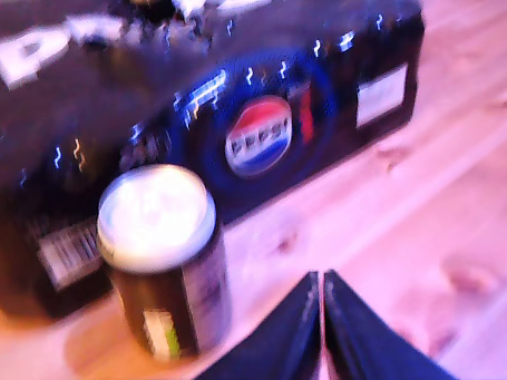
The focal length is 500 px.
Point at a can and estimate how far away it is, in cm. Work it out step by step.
Location: (161, 245)
Edge pixels: (111, 280), (223, 242)
Apparent span = √((223 − 111)² + (280 − 242)²) = 118 px
True span ≈ 5.8 cm
Depth = focal length × true span / apparent span = 500 × 5.8 / 118 = 24.6 cm
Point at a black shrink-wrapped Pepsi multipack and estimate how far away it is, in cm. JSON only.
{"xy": [285, 69], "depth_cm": 36.0}
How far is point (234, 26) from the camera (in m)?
0.396
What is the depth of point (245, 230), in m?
0.397
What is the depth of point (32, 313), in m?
0.318
